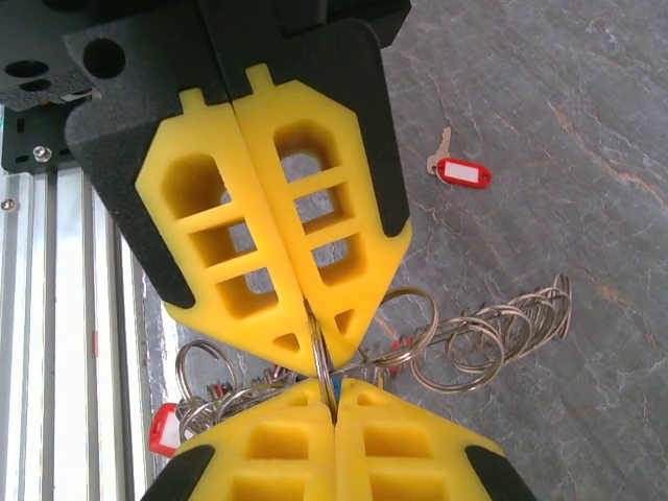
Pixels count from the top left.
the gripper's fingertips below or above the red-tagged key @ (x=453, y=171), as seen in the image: below
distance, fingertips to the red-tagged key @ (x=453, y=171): 29.4 cm
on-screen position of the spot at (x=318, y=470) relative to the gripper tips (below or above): below
